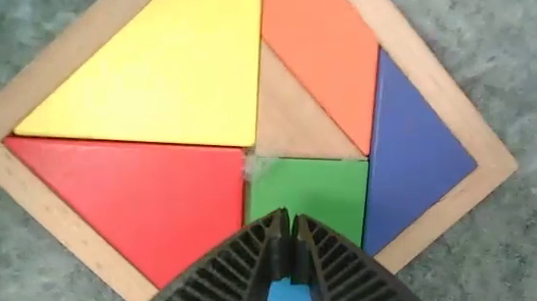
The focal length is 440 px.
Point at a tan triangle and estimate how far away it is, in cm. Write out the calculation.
Location: (295, 127)
Endpoints: (255, 150), (313, 99)
Apparent size = sqrt((313 - 255)^2 + (150 - 99)^2) = 77 px
Actual size: about 2.5 cm
Distance from the camera = focal length * actual size / apparent size = 440 * 2.5 / 77 = 14.3 cm
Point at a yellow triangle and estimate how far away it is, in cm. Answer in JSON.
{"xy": [173, 78], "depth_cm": 14.1}
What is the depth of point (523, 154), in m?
0.16
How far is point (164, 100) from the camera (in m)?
0.14
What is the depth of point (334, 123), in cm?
14.6
